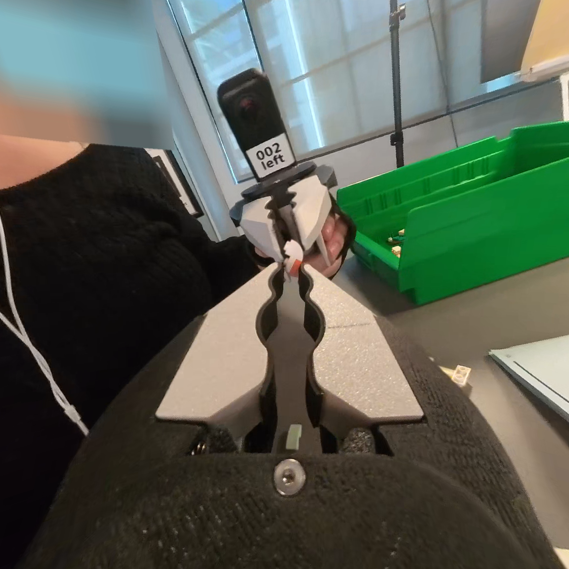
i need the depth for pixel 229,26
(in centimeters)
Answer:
255.5 cm
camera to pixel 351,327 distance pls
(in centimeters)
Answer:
9.0 cm
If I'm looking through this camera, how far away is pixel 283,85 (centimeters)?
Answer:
266.8 cm
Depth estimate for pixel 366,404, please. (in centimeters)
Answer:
6.6 cm
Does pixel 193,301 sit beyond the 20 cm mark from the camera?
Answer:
Yes
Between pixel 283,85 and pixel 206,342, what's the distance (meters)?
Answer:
3.228 m
